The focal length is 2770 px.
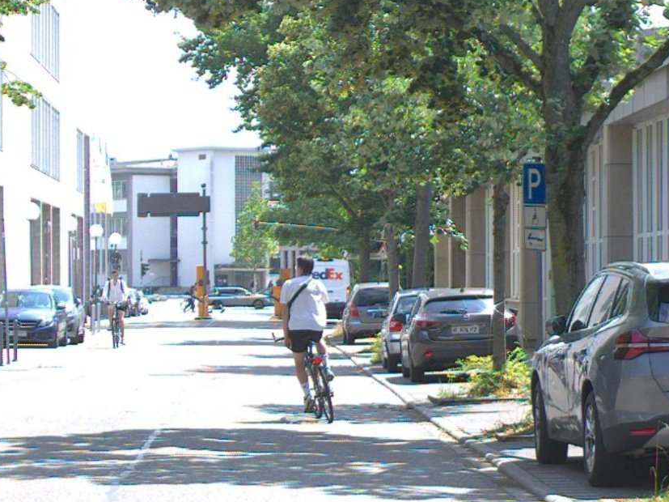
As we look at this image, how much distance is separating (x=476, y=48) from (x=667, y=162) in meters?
17.1

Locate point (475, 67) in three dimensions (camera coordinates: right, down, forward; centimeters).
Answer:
(152, -196, 2999)

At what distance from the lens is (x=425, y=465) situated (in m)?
23.5

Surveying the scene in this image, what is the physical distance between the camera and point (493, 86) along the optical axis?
30.2m

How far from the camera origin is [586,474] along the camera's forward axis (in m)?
21.7

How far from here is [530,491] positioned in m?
20.4

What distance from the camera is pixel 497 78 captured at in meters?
34.7

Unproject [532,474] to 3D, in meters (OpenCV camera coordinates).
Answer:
(1.60, 1.78, 22.27)

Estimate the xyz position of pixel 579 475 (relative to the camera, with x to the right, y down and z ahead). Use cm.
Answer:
(190, 173, 2143)

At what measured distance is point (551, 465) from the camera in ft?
74.7

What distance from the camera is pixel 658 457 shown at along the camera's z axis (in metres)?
20.3

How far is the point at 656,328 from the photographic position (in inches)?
776

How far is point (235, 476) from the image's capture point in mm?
21609
